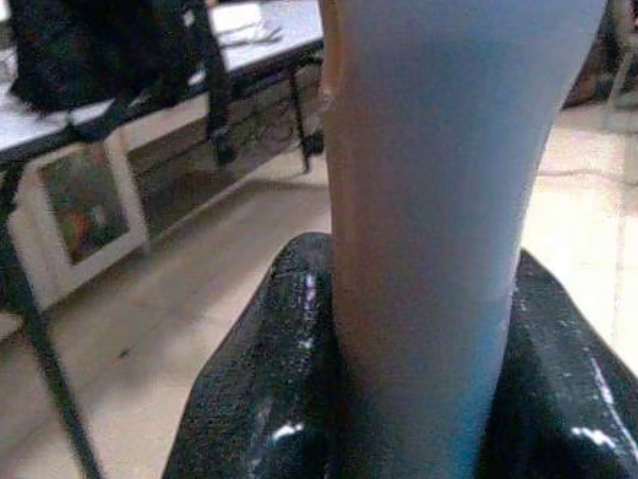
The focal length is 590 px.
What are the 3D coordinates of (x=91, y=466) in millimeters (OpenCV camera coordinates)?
(-312, 312, 845)

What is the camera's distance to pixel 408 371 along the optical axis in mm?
61

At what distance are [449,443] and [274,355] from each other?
0.022 metres

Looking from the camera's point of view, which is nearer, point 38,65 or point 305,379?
point 305,379

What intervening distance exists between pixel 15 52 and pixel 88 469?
0.563 meters

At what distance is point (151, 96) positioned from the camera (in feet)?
2.599

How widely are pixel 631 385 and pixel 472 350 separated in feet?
0.057

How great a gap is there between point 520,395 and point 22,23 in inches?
31.74

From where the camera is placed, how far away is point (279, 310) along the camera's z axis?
6.7cm

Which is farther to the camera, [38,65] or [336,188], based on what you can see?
[38,65]

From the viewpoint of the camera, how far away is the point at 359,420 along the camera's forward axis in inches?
2.65

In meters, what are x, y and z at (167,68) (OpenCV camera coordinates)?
(-0.195, -0.220, 0.754)

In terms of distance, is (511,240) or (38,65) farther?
(38,65)

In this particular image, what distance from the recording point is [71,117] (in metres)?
0.741

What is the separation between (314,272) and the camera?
0.233 ft

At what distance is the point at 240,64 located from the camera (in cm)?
97.2

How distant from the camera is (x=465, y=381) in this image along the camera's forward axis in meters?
0.062

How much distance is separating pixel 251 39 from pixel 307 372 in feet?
3.843

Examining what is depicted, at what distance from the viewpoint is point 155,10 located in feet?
2.309

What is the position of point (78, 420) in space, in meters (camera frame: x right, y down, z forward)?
(-0.319, 0.239, 0.813)

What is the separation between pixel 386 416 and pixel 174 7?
74.8 centimetres
